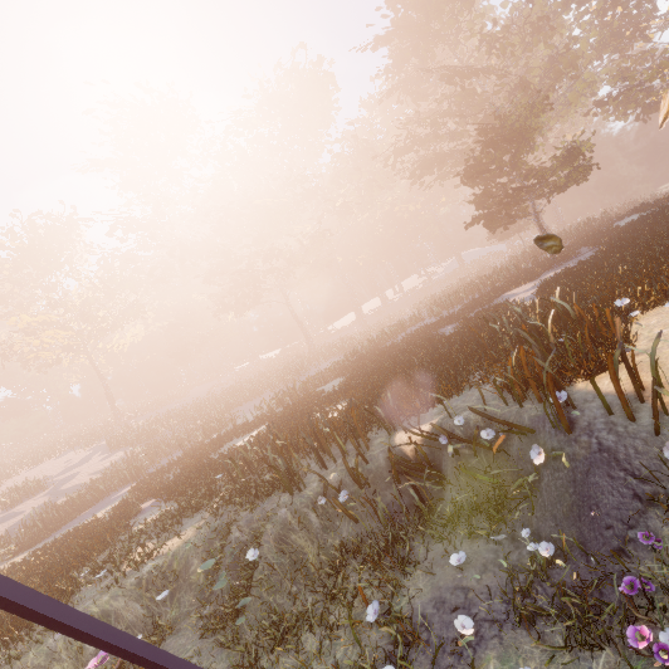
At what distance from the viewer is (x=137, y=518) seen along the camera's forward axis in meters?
15.6

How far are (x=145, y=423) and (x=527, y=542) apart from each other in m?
48.5

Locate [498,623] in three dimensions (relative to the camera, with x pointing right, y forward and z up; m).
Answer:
(1.85, 4.41, -3.25)

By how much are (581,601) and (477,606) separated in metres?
1.27

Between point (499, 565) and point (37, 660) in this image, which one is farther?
point (37, 660)

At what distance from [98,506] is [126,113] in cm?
5242

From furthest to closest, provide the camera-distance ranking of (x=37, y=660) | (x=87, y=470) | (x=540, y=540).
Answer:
(x=87, y=470)
(x=37, y=660)
(x=540, y=540)

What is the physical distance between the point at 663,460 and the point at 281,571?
241 inches

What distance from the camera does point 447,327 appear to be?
21.5 m

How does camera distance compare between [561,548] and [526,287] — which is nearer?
[561,548]

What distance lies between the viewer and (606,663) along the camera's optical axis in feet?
11.5

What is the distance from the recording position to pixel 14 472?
4601 centimetres

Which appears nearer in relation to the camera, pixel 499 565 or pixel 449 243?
pixel 499 565

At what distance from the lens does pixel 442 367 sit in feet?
38.1

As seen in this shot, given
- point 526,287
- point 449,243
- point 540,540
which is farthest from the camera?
point 449,243

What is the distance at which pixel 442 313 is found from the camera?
3000 centimetres

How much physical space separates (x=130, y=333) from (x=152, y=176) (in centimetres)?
2170

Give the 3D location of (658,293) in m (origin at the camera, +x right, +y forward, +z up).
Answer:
(6.76, 8.09, 0.85)

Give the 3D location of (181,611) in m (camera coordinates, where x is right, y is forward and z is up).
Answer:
(-3.26, 8.73, -5.96)

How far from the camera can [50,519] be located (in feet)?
83.2

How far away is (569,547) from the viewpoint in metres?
4.75

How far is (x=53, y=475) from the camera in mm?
38733

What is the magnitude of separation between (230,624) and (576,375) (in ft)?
24.9
